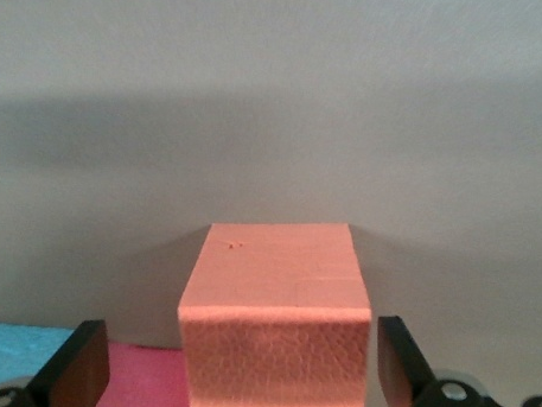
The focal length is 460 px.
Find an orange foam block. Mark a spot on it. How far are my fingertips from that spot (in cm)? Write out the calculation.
Where the fingertips would meet: pixel (244, 323), depth ~ 16.4 cm
Orange foam block: pixel (275, 315), depth ~ 13.8 cm
Ahead = object depth - fingertip depth = 13.8 - 16.4 = -2.6 cm
Right of the fingertips ~ 1.1 cm
Down from the fingertips ~ -1.2 cm
Total distance = sqrt(ahead**2 + right**2 + down**2) = sqrt((-2.6)**2 + 1.1**2 + (-1.2)**2) = 3.1 cm
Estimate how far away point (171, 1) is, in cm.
17.8
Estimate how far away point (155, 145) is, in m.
0.194
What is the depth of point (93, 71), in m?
0.187
